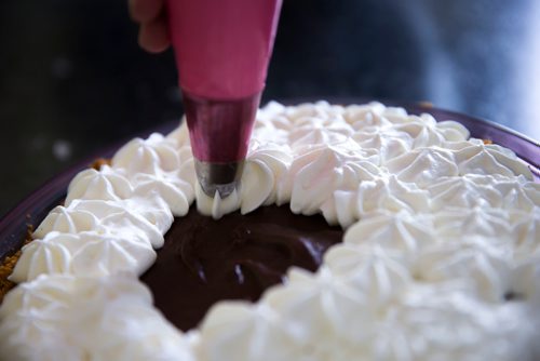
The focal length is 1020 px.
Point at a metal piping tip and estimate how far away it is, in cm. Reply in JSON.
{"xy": [218, 177], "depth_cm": 54.8}
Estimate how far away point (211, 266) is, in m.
0.530
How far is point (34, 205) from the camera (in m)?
0.620
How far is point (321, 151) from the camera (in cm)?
57.4
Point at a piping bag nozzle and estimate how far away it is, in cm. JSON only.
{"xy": [219, 139], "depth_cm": 53.0}
